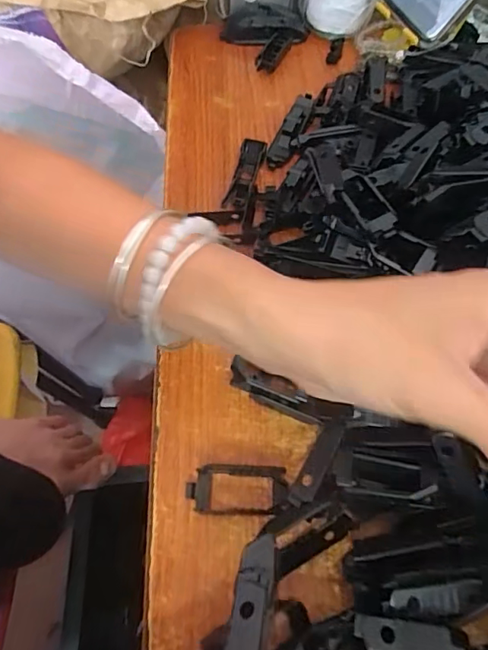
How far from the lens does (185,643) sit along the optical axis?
25.5cm

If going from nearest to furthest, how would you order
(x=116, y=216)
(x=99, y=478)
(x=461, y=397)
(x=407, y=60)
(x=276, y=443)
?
1. (x=461, y=397)
2. (x=116, y=216)
3. (x=276, y=443)
4. (x=407, y=60)
5. (x=99, y=478)

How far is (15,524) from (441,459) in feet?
0.979

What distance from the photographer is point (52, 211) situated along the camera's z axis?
23.5cm

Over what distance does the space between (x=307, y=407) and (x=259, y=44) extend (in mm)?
336

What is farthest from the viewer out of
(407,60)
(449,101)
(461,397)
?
(407,60)

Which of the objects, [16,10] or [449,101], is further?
[16,10]

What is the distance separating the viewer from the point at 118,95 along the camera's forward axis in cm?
41.8

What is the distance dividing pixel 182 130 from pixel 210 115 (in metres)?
0.030

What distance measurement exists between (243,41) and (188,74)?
63 millimetres

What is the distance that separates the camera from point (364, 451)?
26.4cm

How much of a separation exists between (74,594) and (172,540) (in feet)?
1.296

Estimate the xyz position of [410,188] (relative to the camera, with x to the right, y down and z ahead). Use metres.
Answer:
(0.100, -0.082, 0.292)

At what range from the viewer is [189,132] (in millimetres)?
392

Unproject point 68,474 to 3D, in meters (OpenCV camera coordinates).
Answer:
(-0.157, 0.131, 0.492)

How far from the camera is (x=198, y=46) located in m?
0.437

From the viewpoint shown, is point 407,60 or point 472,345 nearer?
point 472,345

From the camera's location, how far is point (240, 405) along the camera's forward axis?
0.985ft

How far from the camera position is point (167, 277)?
21.7cm

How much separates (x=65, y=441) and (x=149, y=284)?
33.1 centimetres

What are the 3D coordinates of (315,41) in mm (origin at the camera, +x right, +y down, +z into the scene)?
(68, -269, 443)

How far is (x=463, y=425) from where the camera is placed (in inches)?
6.19
